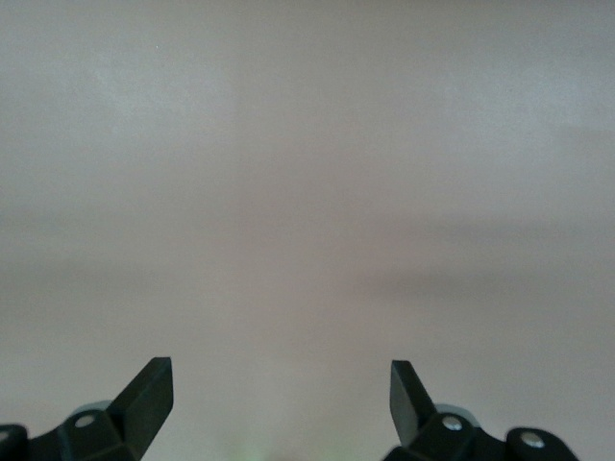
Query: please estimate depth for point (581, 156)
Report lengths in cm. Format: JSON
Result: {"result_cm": 54.0}
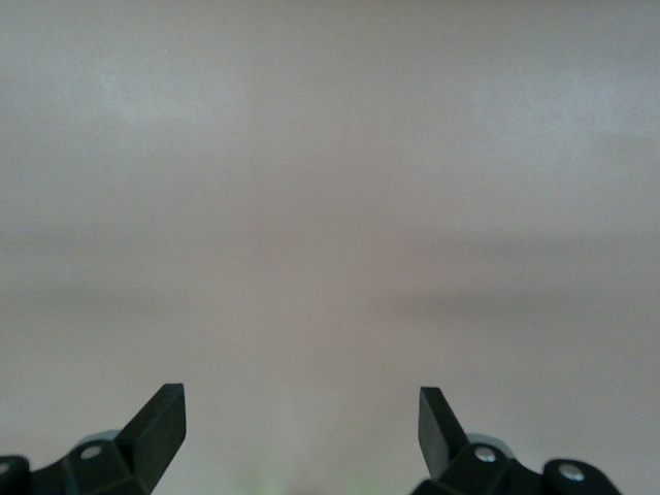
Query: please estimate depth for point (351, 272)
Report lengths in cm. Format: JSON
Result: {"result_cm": 58.1}
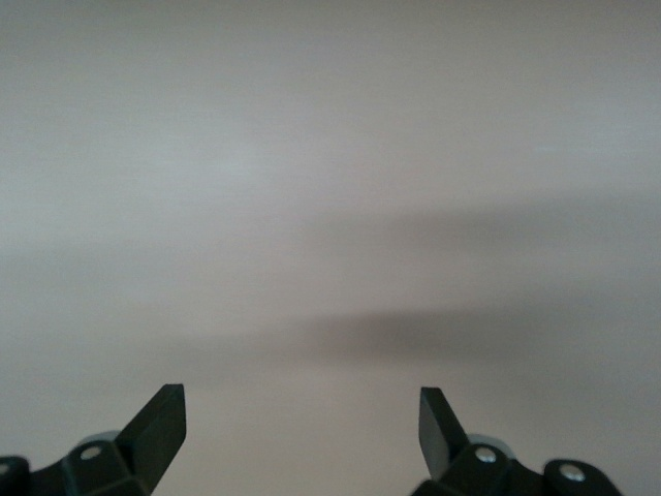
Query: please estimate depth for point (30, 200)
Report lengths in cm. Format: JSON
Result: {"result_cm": 28.5}
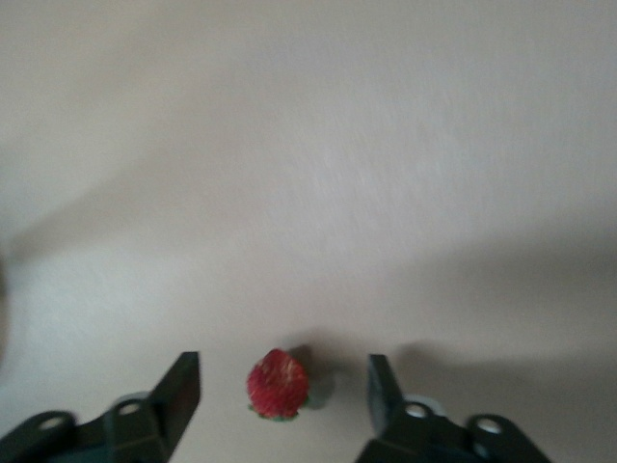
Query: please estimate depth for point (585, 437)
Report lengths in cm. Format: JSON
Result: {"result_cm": 14.3}
